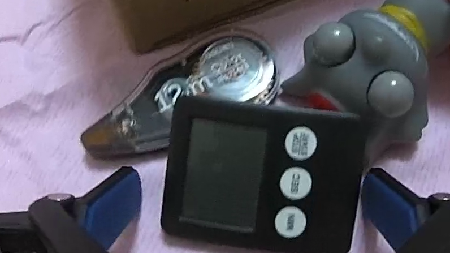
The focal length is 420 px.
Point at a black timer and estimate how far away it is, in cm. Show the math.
Position in the image: (260, 175)
Edge pixels: (166, 164), (360, 189)
Apparent size = √((360 − 166)² + (189 − 164)²) = 196 px
Real size ≈ 6.9 cm
Distance = focal length × real size ÷ apparent size = 420 × 6.9 ÷ 196 = 14.8 cm
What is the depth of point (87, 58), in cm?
18.6
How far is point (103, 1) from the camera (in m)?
0.203
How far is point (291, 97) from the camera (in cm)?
17.3
